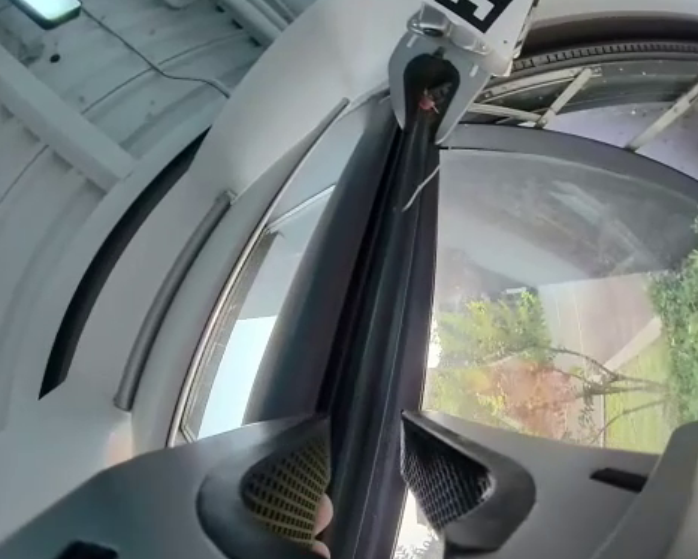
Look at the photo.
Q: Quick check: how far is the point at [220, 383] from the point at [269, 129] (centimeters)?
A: 69.2
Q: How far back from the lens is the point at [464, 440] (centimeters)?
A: 6.5
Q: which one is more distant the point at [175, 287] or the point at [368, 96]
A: point at [175, 287]
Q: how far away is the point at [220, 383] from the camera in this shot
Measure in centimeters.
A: 56.0
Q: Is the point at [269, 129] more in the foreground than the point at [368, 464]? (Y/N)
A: N
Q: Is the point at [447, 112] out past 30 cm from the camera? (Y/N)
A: N
